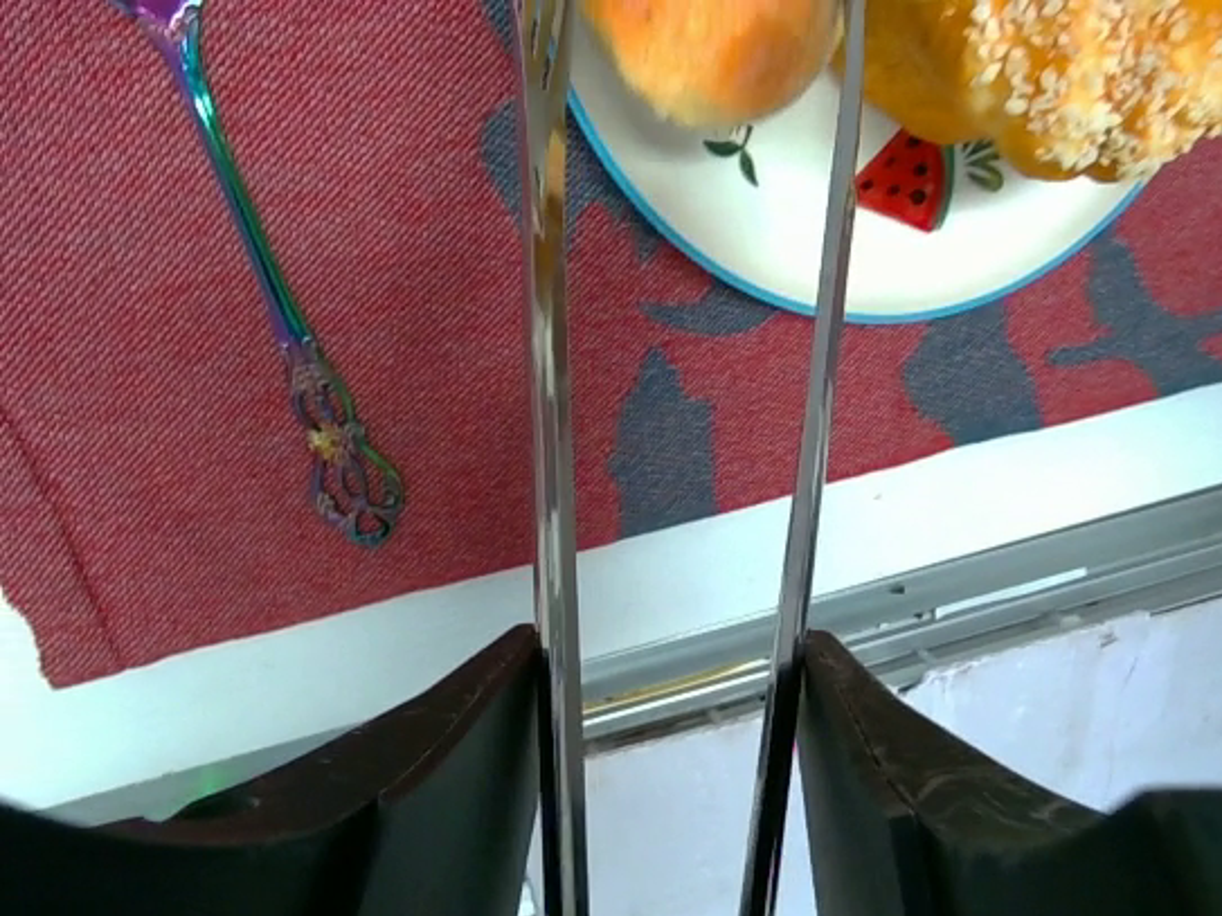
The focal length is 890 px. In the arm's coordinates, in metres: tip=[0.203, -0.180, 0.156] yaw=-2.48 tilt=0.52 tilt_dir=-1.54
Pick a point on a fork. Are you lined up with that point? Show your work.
Fork: at (271, 295)
Where the gripper would land: (543, 410)
Gap right in the picture ≈ -0.068 m
Gap up in the picture ≈ 0.039 m
Picture right, in the arm's axes = (cos(yaw), sin(yaw)) = (cos(-2.48), sin(-2.48)) = (-0.789, -0.614)
Picture up, in the arm's axes = (-sin(yaw), cos(yaw)) = (0.614, -0.789)
Move = gap right × picture right + gap up × picture up = -0.068 × (-0.789, -0.614) + 0.039 × (0.614, -0.789) = (0.078, 0.011) m
New position = tip + move = (0.203, -0.180) + (0.078, 0.011) = (0.281, -0.169) m
Distance to move = √(0.078² + 0.011²) = 0.079 m
Lined up (within 0.02 m)? 0.079 ≥ 0.02, so no
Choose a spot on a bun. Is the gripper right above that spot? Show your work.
Bun: at (687, 41)
Where the gripper would land: (543, 410)
Gap right in the picture ≈ 0.028 m
Gap up in the picture ≈ 0.094 m
Picture right, in the arm's axes = (cos(yaw), sin(yaw)) = (cos(-2.48), sin(-2.48)) = (-0.789, -0.614)
Picture up, in the arm's axes = (-sin(yaw), cos(yaw)) = (0.614, -0.789)
Move = gap right × picture right + gap up × picture up = 0.028 × (-0.789, -0.614) + 0.094 × (0.614, -0.789) = (0.036, -0.091) m
New position = tip + move = (0.203, -0.180) + (0.036, -0.091) = (0.239, -0.271) m
Distance to move = √(0.036² + (-0.091)²) = 0.098 m
Lined up (within 0.02 m)? 0.098 ≥ 0.02, so no
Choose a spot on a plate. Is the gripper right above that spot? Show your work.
Plate: at (991, 244)
Where the gripper would land: (543, 410)
Gap right in the picture ≈ 0.139 m
Gap up in the picture ≈ 0.044 m
Picture right, in the arm's axes = (cos(yaw), sin(yaw)) = (cos(-2.48), sin(-2.48)) = (-0.789, -0.614)
Picture up, in the arm's axes = (-sin(yaw), cos(yaw)) = (0.614, -0.789)
Move = gap right × picture right + gap up × picture up = 0.139 × (-0.789, -0.614) + 0.044 × (0.614, -0.789) = (-0.083, -0.120) m
New position = tip + move = (0.203, -0.180) + (-0.083, -0.120) = (0.120, -0.300) m
Distance to move = √((-0.083)² + (-0.120)²) = 0.146 m
Lined up (within 0.02 m)? 0.146 ≥ 0.02, so no
